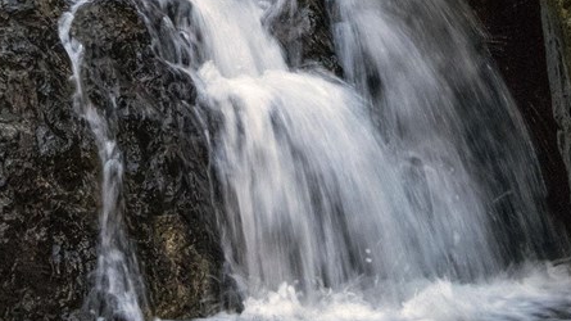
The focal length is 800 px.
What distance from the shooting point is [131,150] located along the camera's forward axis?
6.28 meters

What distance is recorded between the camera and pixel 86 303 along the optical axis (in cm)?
548

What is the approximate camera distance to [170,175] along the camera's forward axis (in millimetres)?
6255

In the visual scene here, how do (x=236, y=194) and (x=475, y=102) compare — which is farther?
(x=475, y=102)

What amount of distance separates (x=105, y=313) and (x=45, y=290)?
1.43 ft

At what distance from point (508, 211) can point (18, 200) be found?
4.67m

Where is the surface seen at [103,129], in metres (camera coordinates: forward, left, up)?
(6.32, 1.44, 0.25)

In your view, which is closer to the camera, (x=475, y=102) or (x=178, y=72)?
(x=178, y=72)

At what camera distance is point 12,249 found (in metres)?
5.38

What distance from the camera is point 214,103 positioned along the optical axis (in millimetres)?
7023

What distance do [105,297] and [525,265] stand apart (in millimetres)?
3909

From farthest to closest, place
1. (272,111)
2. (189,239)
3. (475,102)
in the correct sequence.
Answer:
(475,102) → (272,111) → (189,239)

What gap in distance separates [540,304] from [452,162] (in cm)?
207

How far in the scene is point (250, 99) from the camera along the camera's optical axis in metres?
7.17

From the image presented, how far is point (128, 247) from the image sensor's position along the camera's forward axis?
5869 mm

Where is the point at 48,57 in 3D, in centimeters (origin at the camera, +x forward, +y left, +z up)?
(654, 195, 85)

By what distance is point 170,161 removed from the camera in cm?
631

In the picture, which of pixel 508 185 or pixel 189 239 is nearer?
pixel 189 239

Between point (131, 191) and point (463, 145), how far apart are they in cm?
362

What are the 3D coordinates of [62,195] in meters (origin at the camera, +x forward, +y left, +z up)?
(5.84, 1.64, -0.26)

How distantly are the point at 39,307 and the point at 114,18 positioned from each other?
9.56 feet

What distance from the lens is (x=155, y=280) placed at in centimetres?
577

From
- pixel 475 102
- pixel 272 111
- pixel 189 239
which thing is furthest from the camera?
pixel 475 102
